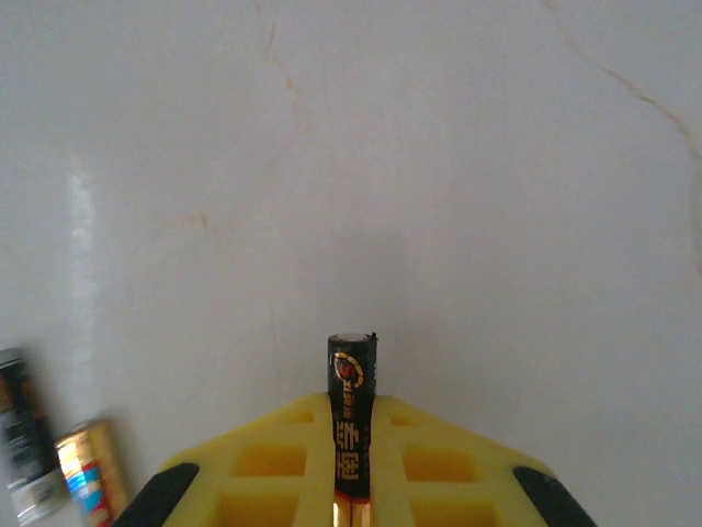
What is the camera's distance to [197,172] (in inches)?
4.36

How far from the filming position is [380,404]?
85 mm

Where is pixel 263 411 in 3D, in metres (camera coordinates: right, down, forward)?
(-0.022, 0.038, 0.110)

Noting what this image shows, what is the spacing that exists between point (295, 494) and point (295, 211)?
7.0 centimetres

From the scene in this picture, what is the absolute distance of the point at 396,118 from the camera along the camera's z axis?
0.110 metres

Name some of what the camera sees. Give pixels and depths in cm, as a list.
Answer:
- battery [351,372]: 8.4 cm

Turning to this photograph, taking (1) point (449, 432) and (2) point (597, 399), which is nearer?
(1) point (449, 432)

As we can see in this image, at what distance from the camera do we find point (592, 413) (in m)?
0.109

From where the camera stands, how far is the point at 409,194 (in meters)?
0.110

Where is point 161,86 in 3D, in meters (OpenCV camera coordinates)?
(-0.049, -0.046, 0.111)

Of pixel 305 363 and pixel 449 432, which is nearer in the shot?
pixel 449 432

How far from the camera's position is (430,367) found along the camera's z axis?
4.33 inches

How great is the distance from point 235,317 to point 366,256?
3.7cm

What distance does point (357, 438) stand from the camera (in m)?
0.084

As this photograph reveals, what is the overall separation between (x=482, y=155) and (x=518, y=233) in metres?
0.022

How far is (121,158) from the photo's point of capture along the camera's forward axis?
0.111 meters

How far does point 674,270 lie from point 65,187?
0.159 m
